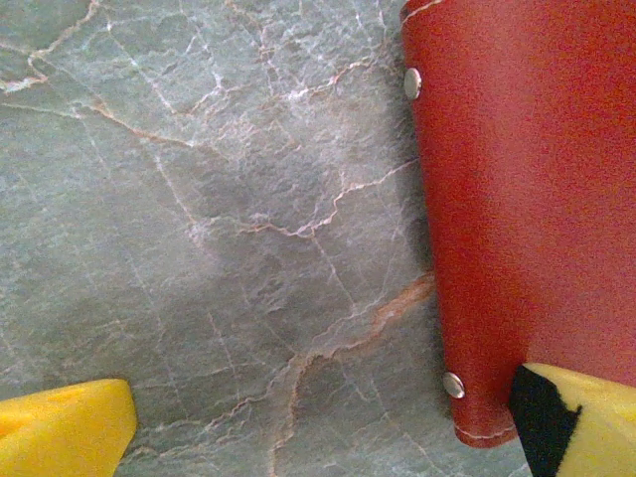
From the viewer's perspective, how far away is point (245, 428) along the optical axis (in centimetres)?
9.9

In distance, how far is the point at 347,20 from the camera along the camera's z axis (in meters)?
0.09

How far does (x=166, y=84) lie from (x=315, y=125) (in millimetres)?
35

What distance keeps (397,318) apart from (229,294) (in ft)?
0.14

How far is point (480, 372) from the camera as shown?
0.297 feet

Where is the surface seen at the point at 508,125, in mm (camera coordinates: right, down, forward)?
(41, -24, 81)

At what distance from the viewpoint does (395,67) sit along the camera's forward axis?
9.4cm

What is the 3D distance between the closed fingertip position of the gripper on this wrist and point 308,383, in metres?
0.007

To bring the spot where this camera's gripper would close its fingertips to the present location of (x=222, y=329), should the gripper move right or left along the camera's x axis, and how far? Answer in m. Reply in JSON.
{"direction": "left", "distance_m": 0.023}

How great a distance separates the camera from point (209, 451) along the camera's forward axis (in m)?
0.10

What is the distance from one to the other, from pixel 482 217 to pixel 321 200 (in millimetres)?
37

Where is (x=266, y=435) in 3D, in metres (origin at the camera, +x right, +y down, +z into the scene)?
(-0.012, 0.050, 0.099)

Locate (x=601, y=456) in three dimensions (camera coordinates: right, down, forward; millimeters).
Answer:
(48, 36, 65)

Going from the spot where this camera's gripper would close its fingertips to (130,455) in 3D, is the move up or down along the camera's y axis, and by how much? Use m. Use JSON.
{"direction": "down", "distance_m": 0.019}

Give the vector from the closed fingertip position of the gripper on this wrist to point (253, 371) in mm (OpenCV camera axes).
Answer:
(-16, -2, 4)

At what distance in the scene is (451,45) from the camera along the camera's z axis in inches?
3.06

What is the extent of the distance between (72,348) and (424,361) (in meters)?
0.09

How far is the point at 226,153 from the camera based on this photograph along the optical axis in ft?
0.30

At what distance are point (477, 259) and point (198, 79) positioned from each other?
0.07 metres

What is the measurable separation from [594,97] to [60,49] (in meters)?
0.12

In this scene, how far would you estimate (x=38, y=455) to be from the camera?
6.6 centimetres

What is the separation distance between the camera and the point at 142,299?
3.63 inches
